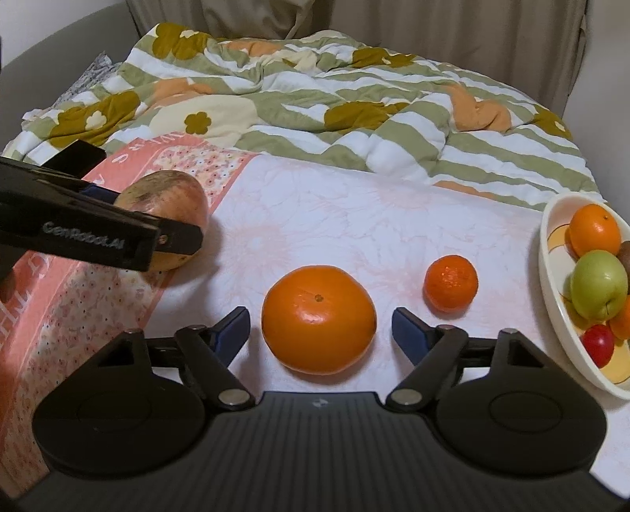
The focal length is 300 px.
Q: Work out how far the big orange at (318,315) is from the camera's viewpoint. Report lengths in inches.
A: Looks like 5.3 in.
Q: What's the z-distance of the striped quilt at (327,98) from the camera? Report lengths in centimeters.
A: Maybe 67.9 cm.
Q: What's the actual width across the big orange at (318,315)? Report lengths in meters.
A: It measures about 0.057 m.
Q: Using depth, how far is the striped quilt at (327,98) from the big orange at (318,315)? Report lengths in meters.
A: I get 0.673 m.
